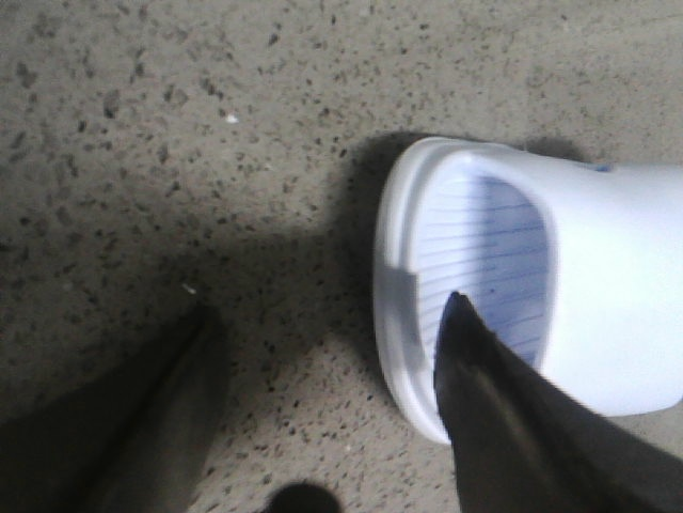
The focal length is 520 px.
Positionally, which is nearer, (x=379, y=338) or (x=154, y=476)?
(x=154, y=476)

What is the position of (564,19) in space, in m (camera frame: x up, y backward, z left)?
(0.089, -0.220, -0.092)

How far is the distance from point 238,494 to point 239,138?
0.089m

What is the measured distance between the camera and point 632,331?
0.161 m

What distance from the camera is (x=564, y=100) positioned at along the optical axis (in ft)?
0.732

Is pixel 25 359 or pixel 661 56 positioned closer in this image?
pixel 25 359

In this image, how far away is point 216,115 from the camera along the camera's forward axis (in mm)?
124

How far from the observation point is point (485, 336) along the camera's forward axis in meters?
0.100

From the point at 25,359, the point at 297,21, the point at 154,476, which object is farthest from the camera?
the point at 297,21

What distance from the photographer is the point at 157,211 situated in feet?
0.382

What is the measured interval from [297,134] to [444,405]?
3.00 inches

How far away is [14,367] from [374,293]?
0.082 metres

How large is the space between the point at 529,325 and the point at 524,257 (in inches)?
0.79

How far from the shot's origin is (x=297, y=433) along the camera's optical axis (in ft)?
0.472

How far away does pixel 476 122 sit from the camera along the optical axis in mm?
187

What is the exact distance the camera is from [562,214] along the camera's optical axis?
146 millimetres

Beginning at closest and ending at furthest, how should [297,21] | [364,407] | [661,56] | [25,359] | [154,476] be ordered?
[154,476]
[25,359]
[297,21]
[364,407]
[661,56]

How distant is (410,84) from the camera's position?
16.4 centimetres

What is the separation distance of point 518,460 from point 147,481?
0.055m

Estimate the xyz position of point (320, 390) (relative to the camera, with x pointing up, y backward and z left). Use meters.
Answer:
(-0.045, -0.148, 0.006)

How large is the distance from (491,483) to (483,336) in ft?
0.083

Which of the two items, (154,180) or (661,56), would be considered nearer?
(154,180)

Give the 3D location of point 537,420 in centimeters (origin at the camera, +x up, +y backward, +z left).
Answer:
(-2.7, -7.6, -2.8)
